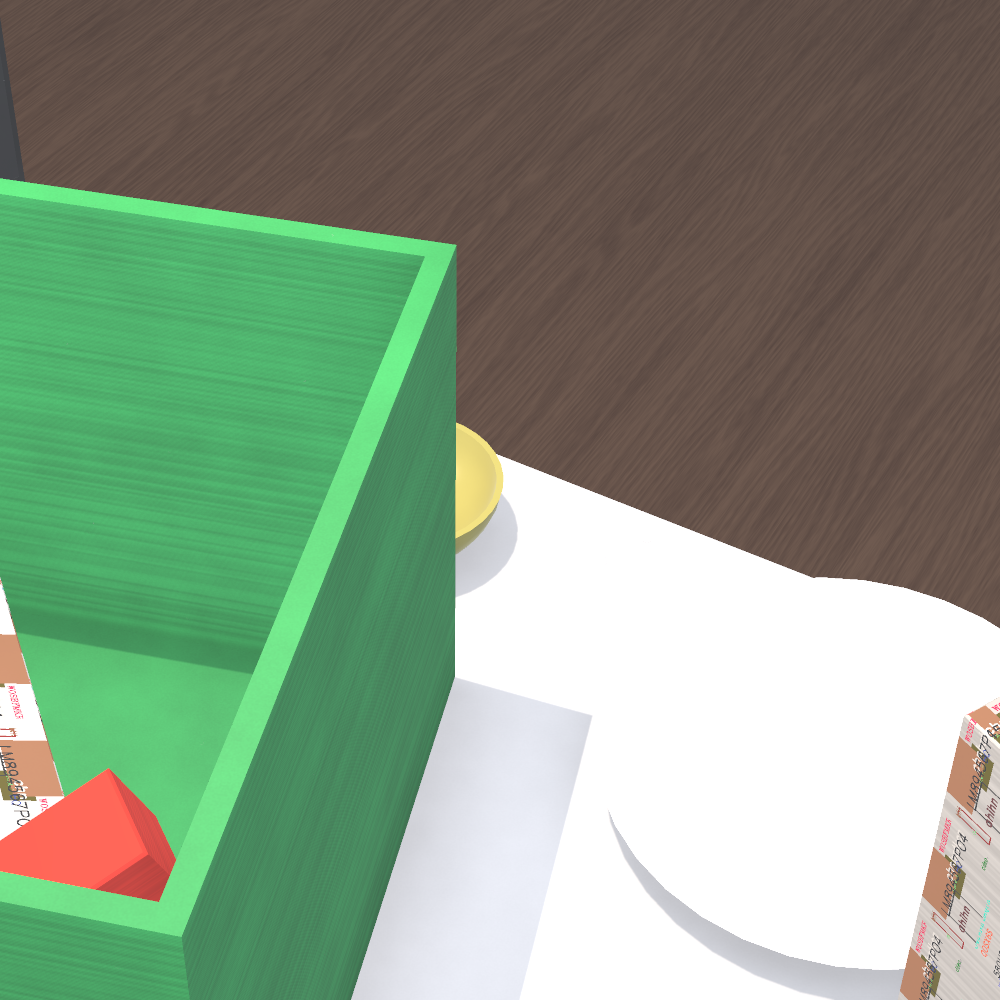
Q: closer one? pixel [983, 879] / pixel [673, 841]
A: Pixel [983, 879]
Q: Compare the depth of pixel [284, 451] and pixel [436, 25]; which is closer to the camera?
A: Pixel [284, 451]
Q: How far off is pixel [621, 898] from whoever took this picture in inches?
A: Approximately 33.5 inches
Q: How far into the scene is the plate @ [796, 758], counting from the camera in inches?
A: Approximately 35.3 inches
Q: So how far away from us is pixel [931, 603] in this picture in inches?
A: Approximately 37.2 inches
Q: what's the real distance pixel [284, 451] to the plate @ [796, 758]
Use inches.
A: Approximately 9.3 inches
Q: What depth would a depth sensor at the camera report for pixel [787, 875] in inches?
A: Approximately 33.6 inches
